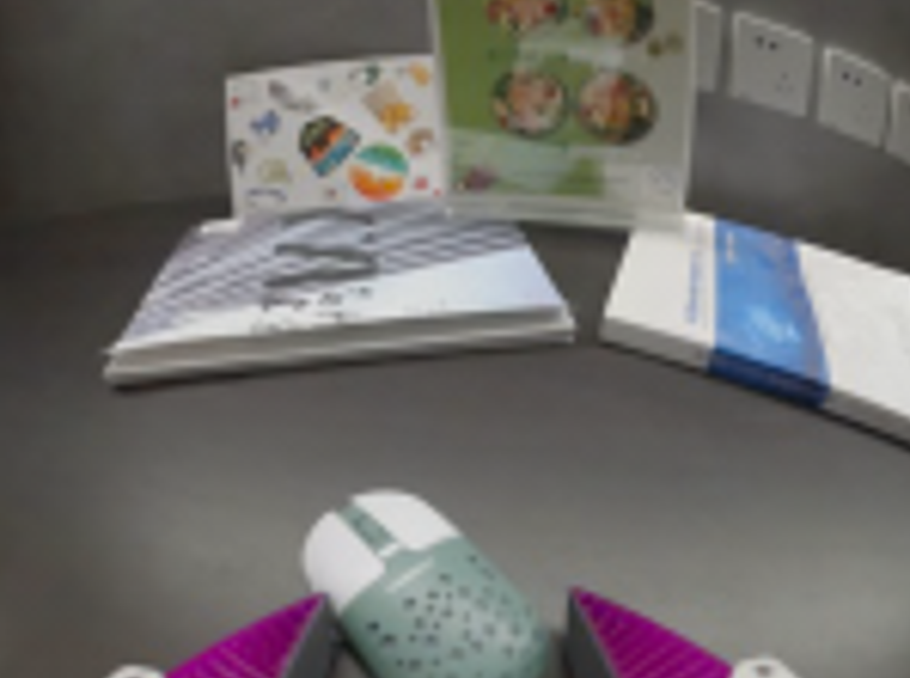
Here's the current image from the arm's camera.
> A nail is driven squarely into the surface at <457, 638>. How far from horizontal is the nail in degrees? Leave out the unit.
78
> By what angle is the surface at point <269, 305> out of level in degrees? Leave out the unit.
3
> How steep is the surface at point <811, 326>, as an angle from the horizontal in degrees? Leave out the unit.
2
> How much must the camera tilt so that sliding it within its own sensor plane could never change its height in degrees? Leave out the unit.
55
